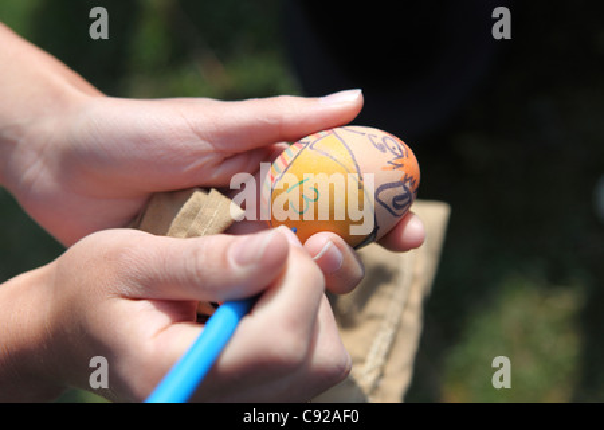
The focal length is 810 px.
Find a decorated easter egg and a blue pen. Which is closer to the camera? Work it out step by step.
Decorated easter egg: at (342, 184), depth ≈ 31.3 cm
Blue pen: at (200, 354), depth ≈ 25.1 cm
Depths: 25.1 < 31.3
Closer: blue pen
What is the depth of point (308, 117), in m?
0.332
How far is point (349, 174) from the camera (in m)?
0.313
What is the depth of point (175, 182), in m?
0.347
